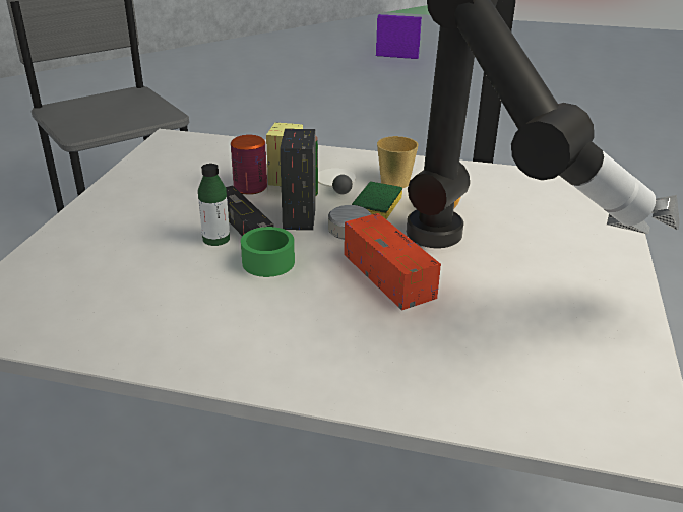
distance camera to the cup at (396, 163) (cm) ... 150
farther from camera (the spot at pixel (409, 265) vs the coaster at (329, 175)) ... coaster at (329, 175)
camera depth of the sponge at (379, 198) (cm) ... 145
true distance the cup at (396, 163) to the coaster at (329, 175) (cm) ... 17
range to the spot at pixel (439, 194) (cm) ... 128
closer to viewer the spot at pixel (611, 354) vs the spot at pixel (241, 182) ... spot at pixel (611, 354)
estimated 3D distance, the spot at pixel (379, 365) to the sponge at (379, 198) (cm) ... 49
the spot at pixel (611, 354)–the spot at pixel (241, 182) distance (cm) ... 81
